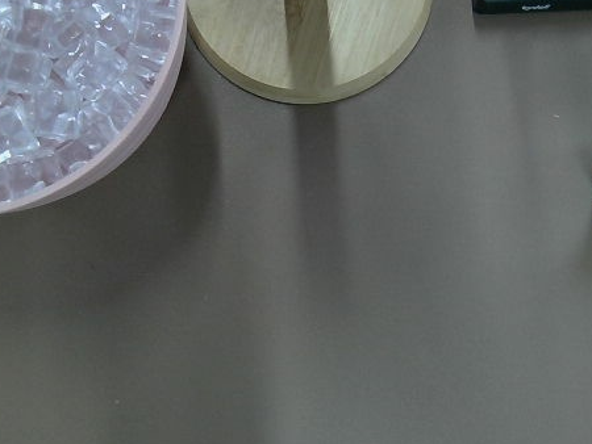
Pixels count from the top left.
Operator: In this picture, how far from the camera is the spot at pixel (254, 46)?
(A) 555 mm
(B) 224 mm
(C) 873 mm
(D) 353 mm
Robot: D
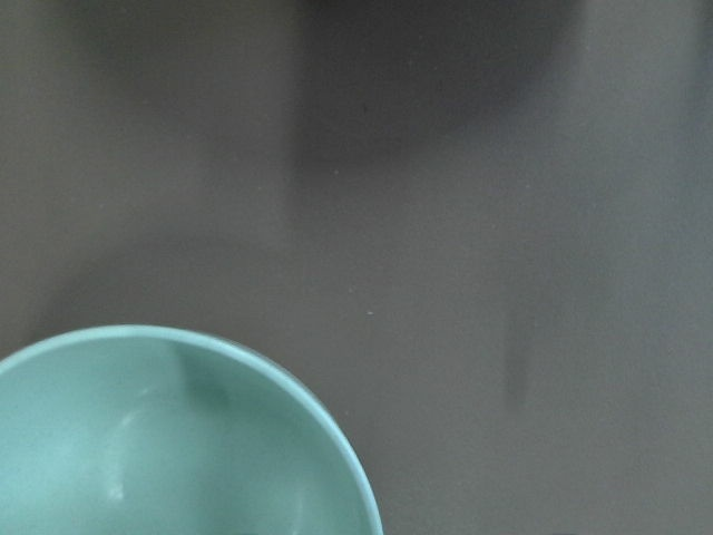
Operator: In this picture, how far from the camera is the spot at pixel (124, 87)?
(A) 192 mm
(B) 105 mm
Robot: A
